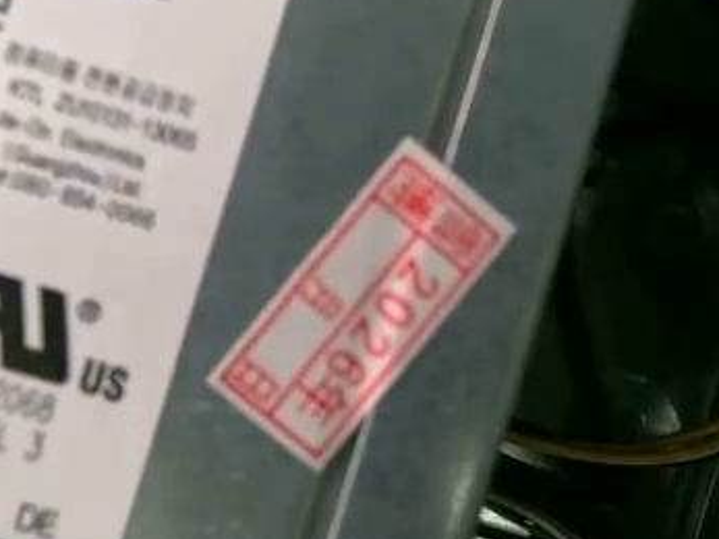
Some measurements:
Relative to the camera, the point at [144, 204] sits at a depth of 3.8 centimetres.
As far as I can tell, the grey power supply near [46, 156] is 3.8 centimetres from the camera.
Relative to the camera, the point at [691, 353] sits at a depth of 20.5 centimetres.
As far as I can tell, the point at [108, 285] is 3.8 centimetres from the camera.
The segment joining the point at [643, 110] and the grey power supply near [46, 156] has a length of 18.5 centimetres.
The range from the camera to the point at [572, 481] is 19.7 centimetres.
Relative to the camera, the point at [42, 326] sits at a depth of 3.8 centimetres.
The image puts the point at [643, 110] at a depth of 20.0 centimetres.
